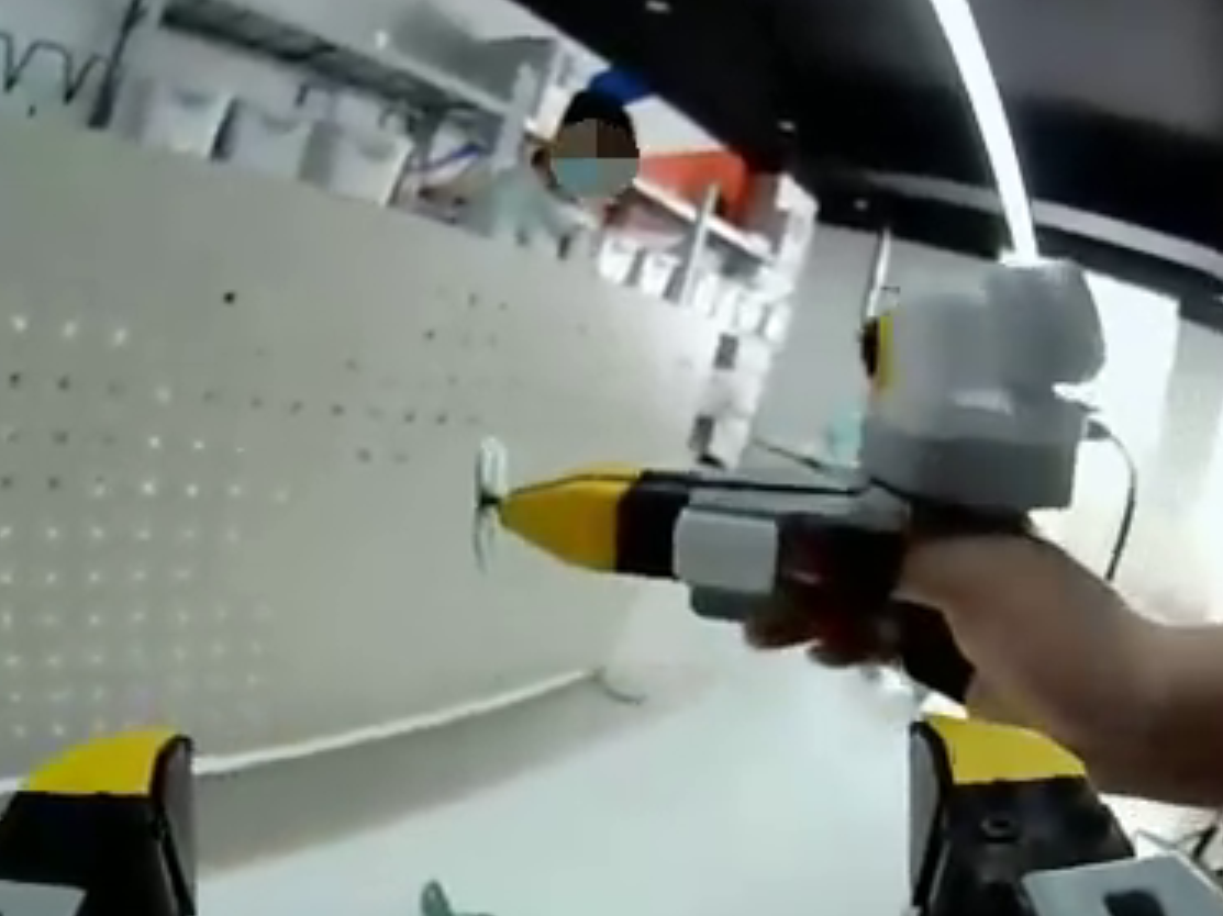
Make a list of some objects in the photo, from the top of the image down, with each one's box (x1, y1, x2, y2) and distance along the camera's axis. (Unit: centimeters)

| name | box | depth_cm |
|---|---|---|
| white storage bin | [135, 82, 231, 158] | 176.1 |
| white storage bin | [218, 102, 310, 178] | 202.1 |
| white storage bin | [303, 122, 412, 204] | 216.6 |
| white storage bin | [725, 287, 785, 339] | 478.3 |
| white storage bin | [715, 333, 778, 389] | 489.7 |
| white storage bin | [702, 369, 765, 418] | 485.7 |

